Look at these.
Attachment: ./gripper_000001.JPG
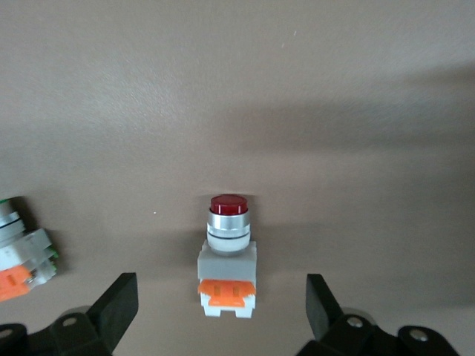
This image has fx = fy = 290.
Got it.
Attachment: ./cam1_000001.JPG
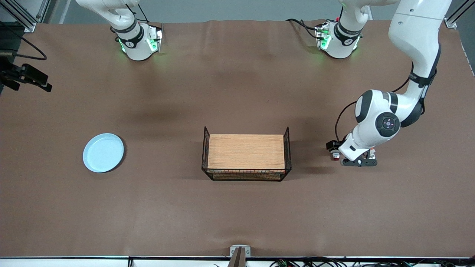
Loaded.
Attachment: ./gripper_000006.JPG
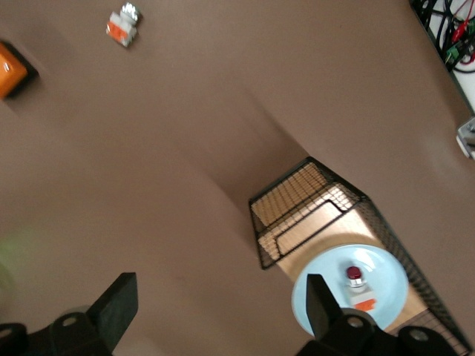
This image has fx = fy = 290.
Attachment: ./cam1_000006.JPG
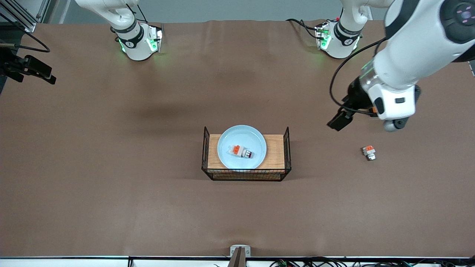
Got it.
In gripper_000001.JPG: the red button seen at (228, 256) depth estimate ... 183 millimetres
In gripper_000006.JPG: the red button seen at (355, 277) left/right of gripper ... right
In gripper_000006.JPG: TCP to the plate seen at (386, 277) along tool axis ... 295 millimetres
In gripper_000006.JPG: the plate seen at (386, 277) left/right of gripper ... right
